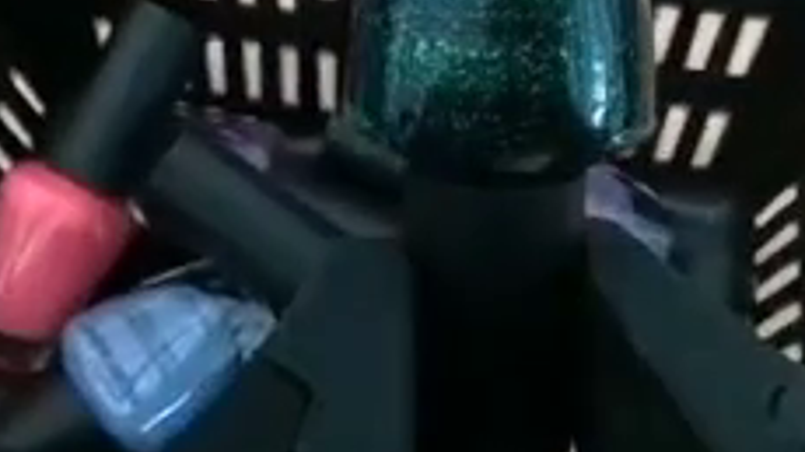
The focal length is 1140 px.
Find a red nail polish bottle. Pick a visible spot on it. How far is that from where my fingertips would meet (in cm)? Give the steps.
Where the fingertips would meet: at (496, 266), depth ~ 11.0 cm
Red nail polish bottle: at (57, 229), depth ~ 17.4 cm
Ahead = object depth - fingertip depth = 17.4 - 11.0 = 6.4 cm
Right of the fingertips ~ -6.1 cm
Down from the fingertips ~ 0.6 cm
Total distance = sqrt(ahead**2 + right**2 + down**2) = sqrt(6.4**2 + (-6.1)**2 + 0.6**2) = 8.9 cm
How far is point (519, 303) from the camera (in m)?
0.088
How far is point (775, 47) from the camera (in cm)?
17.6
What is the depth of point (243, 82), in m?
0.202
